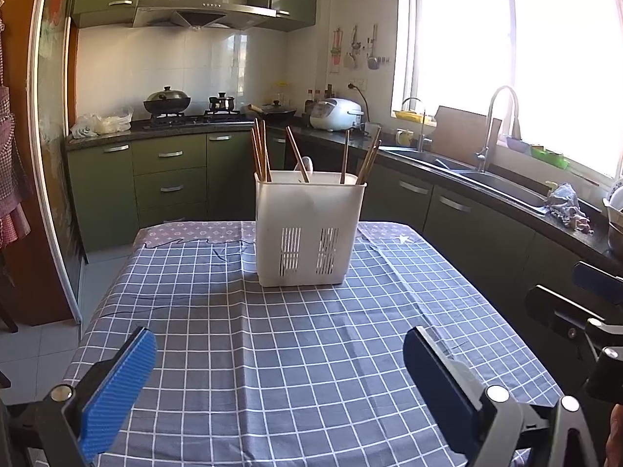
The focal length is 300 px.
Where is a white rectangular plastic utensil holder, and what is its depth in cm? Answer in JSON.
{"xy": [307, 223], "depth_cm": 39.7}
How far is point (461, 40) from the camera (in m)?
1.16
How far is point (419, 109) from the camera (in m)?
1.55
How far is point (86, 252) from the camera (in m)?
1.68
